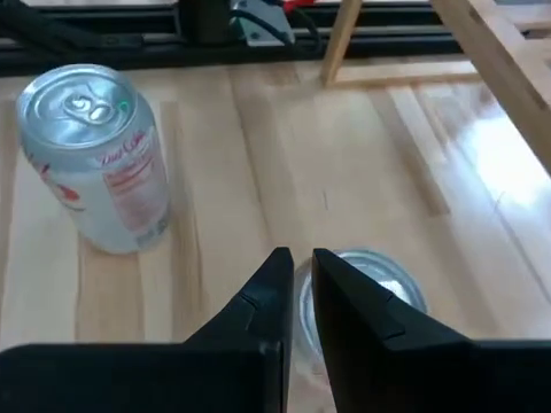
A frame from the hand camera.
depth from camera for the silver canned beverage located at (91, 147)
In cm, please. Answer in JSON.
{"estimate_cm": 17.1}
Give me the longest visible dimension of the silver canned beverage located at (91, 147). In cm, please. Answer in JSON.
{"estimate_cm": 12.1}
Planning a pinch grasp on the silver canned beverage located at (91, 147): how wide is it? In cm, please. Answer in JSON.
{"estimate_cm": 6.3}
